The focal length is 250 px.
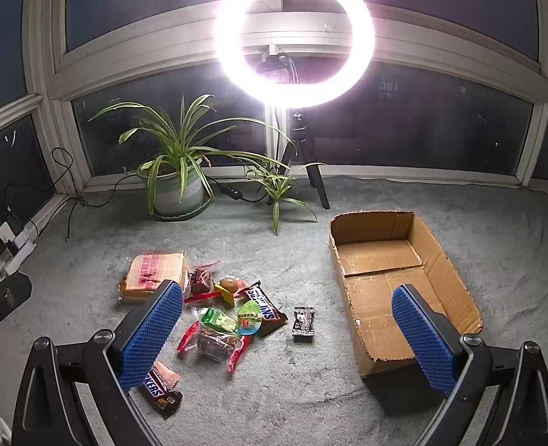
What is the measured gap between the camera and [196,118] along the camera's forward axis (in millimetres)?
483

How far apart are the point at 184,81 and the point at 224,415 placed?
68.1 centimetres

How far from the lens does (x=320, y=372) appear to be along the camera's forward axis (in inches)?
10.69

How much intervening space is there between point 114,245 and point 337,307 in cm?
46.6

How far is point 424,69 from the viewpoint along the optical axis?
46.7 cm

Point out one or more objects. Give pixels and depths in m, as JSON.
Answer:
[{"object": "green round packet", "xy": [250, 317], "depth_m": 0.322}]

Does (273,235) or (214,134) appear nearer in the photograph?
(273,235)

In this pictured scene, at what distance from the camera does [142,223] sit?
53.6 cm

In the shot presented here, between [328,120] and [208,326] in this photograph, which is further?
[328,120]

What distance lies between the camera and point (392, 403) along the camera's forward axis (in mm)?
222

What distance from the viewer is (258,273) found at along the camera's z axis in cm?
41.1

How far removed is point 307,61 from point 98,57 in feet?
1.78

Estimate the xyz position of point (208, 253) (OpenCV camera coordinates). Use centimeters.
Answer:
(-12.0, 5.6, 45.6)

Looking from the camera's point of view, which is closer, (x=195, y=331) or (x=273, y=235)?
(x=195, y=331)

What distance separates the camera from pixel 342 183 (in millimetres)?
625

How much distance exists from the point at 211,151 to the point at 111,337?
0.49 metres

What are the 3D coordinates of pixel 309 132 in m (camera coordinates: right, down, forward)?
(0.068, -0.176, 0.468)

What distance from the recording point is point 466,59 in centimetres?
37.9
